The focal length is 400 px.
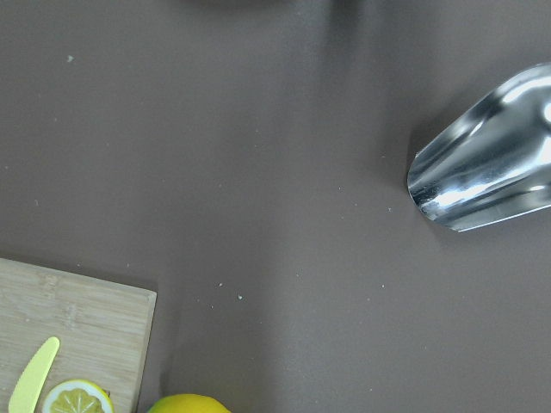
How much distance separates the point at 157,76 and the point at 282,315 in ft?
0.738

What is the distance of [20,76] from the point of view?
1.116 ft

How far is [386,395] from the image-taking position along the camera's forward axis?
1.069 ft

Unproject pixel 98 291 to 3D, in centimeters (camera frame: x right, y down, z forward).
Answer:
(-14.5, 7.0, 32.4)

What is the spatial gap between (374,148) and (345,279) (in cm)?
10.9

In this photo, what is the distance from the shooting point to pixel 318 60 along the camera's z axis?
323mm

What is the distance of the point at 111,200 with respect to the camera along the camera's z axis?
33.7 centimetres

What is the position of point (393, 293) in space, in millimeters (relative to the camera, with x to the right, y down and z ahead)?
(95, 72, 323)

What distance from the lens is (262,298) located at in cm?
33.1

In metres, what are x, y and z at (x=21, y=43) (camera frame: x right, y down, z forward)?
(-0.218, -0.139, 0.339)

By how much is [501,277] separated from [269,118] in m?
0.226

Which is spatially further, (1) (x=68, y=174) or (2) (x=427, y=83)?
(1) (x=68, y=174)

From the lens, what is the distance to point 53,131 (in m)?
0.340

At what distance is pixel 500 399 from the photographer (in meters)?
0.320

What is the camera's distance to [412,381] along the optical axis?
1.063 ft

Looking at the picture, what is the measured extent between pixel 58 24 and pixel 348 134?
26.1cm

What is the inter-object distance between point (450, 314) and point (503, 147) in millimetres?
136

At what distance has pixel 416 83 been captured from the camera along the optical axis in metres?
0.318

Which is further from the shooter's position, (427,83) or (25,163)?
(25,163)
